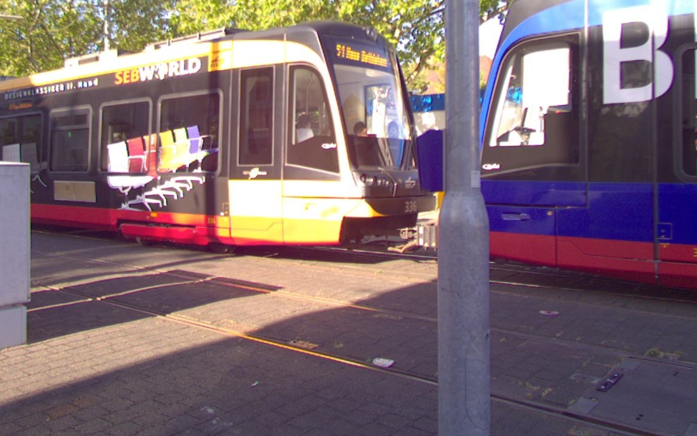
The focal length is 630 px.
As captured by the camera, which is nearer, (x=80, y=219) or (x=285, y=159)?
(x=285, y=159)

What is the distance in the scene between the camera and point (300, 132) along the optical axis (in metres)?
8.35

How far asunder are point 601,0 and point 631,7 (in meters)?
0.28

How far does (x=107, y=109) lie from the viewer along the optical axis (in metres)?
10.8

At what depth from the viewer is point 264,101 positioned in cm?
861

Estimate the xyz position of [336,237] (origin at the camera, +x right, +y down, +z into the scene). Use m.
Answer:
(-0.17, 0.23, 8.22)

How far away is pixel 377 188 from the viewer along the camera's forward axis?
792cm

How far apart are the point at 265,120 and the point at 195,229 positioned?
2105 millimetres

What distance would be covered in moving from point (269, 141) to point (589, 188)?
4.13 meters

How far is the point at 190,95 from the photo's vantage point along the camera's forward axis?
9.37 meters

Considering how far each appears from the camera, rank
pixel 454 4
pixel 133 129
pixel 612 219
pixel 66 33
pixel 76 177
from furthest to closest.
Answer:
pixel 66 33 > pixel 133 129 > pixel 76 177 > pixel 612 219 > pixel 454 4

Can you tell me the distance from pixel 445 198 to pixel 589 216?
285 cm

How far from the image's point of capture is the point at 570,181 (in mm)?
6764

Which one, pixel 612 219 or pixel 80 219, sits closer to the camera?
pixel 612 219

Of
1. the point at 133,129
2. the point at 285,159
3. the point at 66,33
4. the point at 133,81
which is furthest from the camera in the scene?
the point at 66,33

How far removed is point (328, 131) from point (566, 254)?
3494 mm

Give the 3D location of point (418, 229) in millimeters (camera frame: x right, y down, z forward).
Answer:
(932, 141, 8783)

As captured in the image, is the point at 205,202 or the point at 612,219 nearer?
the point at 612,219

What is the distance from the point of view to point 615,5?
21.0 ft

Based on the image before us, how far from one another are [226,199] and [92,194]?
353 centimetres

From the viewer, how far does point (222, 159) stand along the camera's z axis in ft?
29.9

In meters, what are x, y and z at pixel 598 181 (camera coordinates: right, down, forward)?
(2.50, -0.37, 6.61)

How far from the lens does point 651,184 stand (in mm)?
6335
